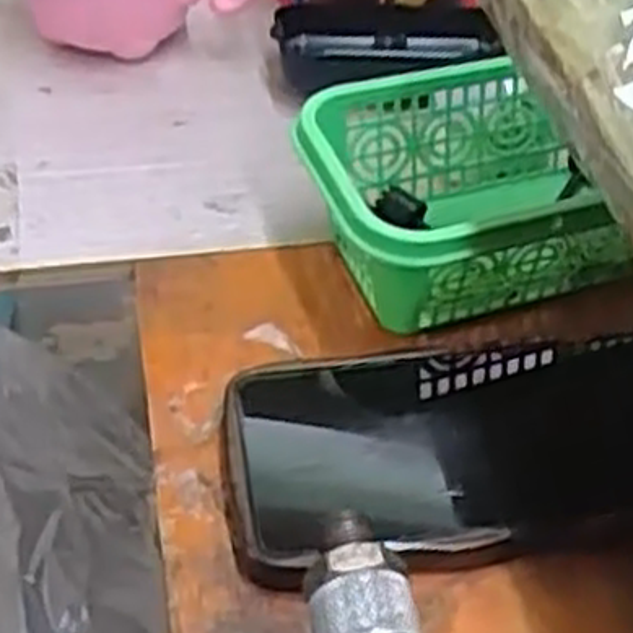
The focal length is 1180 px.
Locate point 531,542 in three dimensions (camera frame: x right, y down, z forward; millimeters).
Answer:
(64, 67, 354)

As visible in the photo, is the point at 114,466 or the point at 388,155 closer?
the point at 388,155

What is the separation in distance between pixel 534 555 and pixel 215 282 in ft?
0.510

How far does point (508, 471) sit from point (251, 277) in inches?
6.70

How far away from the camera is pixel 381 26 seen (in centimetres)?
54.4

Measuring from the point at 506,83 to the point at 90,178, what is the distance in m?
0.173

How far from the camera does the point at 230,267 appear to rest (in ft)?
1.462

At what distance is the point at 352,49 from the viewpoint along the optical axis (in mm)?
546

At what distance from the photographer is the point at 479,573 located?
1.155 ft

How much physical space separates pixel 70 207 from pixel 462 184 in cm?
15.7

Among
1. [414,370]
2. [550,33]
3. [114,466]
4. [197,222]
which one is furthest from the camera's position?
[114,466]

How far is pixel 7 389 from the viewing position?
0.763 m

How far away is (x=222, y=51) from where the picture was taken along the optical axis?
1.796 ft

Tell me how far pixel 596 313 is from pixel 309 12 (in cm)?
20.5

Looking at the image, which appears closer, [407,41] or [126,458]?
[407,41]

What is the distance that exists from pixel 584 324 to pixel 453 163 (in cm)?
9.0

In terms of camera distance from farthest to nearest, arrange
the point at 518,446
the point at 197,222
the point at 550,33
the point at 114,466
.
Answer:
1. the point at 114,466
2. the point at 518,446
3. the point at 197,222
4. the point at 550,33

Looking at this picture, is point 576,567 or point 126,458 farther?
point 126,458

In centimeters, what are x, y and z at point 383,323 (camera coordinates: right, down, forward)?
(2.4, 0.2, 41.9)

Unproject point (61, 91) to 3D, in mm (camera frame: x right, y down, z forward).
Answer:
(-112, -99, 524)

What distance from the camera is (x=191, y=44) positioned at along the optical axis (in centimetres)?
55.4

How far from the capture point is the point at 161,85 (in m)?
0.532

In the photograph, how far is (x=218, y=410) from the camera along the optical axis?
397 millimetres
